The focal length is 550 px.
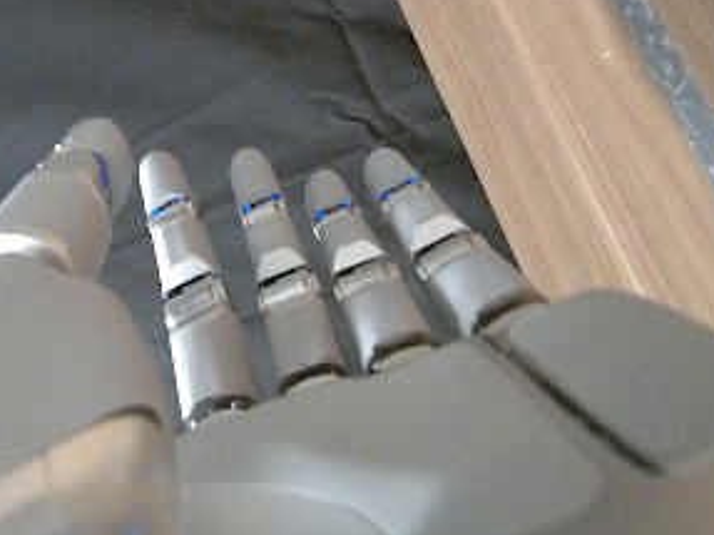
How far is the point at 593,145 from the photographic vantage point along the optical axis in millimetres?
319

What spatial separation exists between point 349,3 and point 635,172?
0.349 meters

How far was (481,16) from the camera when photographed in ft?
1.248

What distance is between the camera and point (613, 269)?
0.358 meters

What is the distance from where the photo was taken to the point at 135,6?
547mm

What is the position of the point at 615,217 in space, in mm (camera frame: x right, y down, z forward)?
(127, -24, 329)

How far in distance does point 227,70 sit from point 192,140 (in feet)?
0.242

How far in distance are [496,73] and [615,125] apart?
0.125 metres

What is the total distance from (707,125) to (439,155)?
319 millimetres

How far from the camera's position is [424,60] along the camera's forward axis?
54.9 centimetres

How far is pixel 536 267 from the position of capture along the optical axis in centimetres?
48.8

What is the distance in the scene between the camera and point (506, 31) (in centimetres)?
35.8

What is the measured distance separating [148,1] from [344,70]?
8.78 inches

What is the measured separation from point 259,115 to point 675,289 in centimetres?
36.4

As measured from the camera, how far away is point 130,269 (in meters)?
0.521

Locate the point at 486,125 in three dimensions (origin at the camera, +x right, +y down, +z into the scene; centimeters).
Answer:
(9.1, -10.0, 45.6)

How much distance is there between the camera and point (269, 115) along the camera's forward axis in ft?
1.760

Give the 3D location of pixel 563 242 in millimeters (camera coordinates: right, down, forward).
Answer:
(128, -16, 410)
